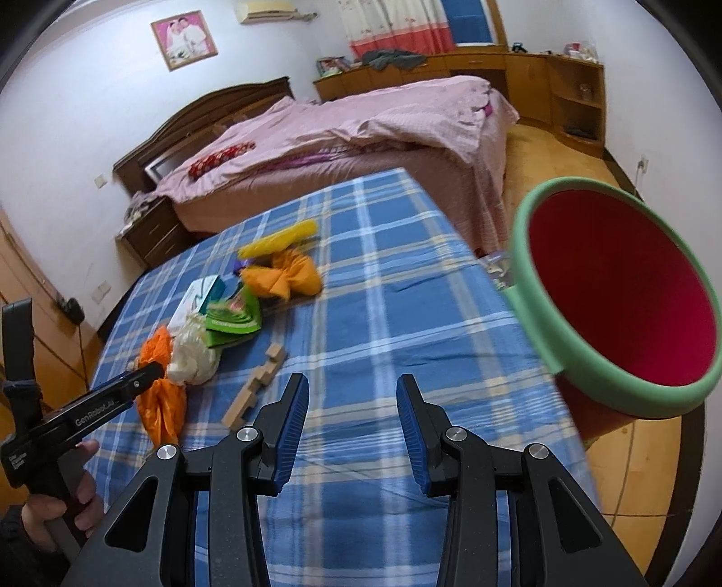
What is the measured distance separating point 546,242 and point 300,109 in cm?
260.5

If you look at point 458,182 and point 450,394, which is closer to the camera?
point 450,394

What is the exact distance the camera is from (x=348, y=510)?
0.410 feet

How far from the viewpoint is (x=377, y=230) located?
0.291 meters

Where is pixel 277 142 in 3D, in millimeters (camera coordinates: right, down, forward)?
(-382, -825, 1170)

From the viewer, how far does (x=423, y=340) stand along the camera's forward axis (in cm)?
18.5

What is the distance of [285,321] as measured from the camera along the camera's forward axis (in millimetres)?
240

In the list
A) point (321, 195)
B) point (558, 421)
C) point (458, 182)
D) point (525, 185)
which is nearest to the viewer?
point (558, 421)

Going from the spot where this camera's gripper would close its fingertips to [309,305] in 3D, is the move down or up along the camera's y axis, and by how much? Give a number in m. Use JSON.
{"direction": "up", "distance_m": 0.040}

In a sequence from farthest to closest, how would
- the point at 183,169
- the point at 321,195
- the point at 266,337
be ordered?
the point at 183,169, the point at 321,195, the point at 266,337

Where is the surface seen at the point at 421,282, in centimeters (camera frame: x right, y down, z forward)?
(5.4, -2.1, 22.1)

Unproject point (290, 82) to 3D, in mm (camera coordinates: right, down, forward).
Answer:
(-747, -2641, 2397)

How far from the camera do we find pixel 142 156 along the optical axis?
1427 mm

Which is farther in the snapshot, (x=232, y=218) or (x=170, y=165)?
(x=170, y=165)

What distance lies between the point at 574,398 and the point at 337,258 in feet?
0.793

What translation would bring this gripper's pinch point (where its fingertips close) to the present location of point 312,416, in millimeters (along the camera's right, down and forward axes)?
(-29, 34, 42)

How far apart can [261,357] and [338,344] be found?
0.225ft

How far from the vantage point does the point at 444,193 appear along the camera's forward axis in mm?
719

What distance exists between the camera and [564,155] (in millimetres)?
1405

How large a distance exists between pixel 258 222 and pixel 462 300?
34.1 centimetres

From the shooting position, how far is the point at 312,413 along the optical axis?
173 millimetres

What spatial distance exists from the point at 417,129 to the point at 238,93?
2395 mm

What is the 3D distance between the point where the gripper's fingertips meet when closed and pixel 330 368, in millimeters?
67

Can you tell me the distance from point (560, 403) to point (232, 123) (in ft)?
9.200

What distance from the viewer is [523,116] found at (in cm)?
187.0

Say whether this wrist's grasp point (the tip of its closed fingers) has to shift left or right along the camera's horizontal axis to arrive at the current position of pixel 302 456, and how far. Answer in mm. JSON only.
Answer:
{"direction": "left", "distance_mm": 34}

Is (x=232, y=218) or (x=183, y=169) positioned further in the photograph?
(x=183, y=169)
